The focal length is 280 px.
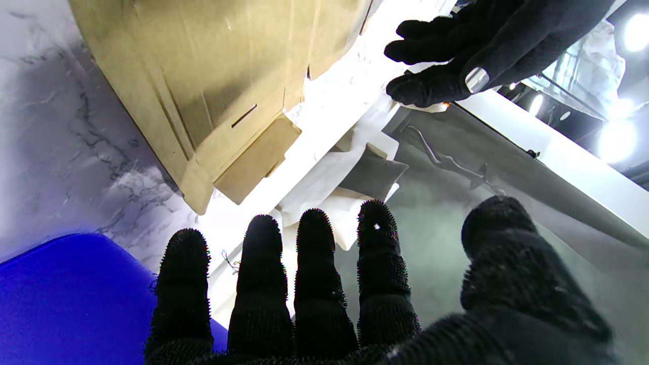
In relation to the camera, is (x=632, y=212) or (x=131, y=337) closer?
(x=131, y=337)

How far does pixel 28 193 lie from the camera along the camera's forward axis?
0.364 ft

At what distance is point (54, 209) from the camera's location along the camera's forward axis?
0.412ft

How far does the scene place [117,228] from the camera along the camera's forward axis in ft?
0.567

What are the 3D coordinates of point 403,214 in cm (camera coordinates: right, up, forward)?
(24.3, -10.0, 85.8)

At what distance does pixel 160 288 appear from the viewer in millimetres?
98

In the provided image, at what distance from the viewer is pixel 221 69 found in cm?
16.2

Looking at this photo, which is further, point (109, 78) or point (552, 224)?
point (552, 224)

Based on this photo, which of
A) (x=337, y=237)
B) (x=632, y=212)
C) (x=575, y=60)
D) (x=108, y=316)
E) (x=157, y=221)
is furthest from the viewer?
(x=575, y=60)

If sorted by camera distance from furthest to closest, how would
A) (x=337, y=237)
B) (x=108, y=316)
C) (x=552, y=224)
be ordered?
(x=552, y=224) → (x=337, y=237) → (x=108, y=316)

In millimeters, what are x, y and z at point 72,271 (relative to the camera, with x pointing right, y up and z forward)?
(-122, -43, 129)

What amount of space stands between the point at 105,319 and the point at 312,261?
0.096 m

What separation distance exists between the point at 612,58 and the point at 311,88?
10.165 feet

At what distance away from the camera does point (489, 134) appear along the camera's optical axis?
1.140 meters

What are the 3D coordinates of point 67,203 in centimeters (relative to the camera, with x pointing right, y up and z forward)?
(-12.5, -1.0, 13.0)

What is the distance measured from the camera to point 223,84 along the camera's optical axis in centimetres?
17.1

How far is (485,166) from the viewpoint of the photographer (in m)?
1.066

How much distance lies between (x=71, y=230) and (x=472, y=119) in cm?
128.4

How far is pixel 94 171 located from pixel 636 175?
4.063 meters

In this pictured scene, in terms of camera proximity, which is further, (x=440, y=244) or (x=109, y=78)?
(x=440, y=244)

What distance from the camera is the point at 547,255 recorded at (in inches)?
2.35

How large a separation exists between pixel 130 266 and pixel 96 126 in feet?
0.255
